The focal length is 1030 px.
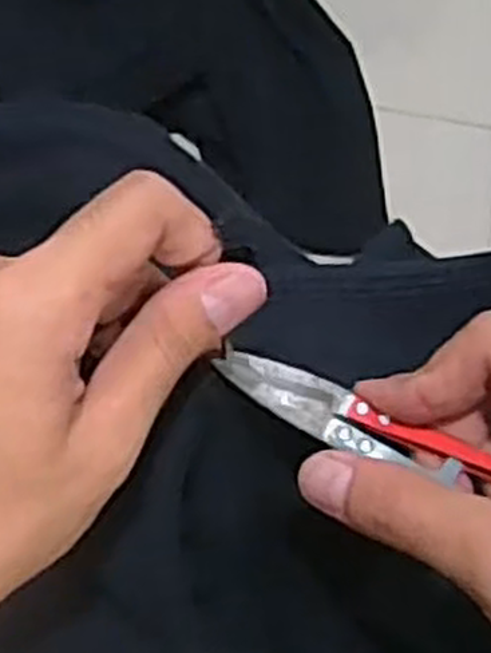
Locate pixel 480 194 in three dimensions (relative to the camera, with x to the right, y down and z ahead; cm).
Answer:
(20.0, -10.9, 89.1)

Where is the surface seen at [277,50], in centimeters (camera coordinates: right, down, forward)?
(2.8, -22.0, 88.4)

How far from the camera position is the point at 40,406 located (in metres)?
0.252

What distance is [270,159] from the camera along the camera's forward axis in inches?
34.09

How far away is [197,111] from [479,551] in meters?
0.670

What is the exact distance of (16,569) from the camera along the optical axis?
0.849 ft

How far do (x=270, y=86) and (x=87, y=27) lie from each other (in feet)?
0.488

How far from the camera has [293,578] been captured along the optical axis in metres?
0.330

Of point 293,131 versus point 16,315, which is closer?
point 16,315

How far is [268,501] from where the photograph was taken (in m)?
0.316

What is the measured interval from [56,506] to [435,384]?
0.337 feet

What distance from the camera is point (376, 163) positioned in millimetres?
875

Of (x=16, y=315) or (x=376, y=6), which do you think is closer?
(x=16, y=315)

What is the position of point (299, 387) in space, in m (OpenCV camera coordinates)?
(0.015, 0.018, 0.296)

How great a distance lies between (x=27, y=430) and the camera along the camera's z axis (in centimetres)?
25.1

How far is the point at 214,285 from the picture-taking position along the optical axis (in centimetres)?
28.1

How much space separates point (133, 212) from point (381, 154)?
640mm

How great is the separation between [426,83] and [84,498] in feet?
2.303

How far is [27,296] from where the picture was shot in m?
0.249

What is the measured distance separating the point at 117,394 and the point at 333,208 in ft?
2.012
